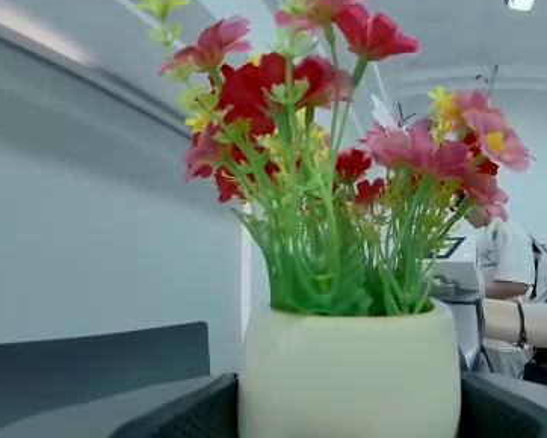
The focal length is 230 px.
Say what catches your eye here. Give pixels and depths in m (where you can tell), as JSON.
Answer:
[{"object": "flowers", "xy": [325, 112]}, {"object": "pot", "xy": [346, 404], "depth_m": 0.047}]

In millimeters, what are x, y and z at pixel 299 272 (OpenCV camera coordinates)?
(8, 17, 74)

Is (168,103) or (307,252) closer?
(307,252)

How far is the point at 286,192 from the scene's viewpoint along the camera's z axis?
0.080m

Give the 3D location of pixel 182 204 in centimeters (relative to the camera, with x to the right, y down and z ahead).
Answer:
(-36.5, -6.3, 96.1)

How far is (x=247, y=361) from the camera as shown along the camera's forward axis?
74mm

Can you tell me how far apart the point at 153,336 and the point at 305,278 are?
1.923 feet

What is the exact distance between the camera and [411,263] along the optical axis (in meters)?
0.068

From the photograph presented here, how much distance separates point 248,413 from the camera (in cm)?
6.6

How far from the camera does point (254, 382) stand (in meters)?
0.066

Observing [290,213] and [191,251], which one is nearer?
[290,213]

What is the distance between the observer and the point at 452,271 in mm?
150

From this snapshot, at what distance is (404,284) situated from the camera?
6.7 centimetres

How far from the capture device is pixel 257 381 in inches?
2.56

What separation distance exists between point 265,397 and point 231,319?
110.3cm

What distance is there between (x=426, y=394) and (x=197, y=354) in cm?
68.6

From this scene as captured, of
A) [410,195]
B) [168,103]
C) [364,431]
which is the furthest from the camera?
[168,103]

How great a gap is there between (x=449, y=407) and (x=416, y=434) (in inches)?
0.62
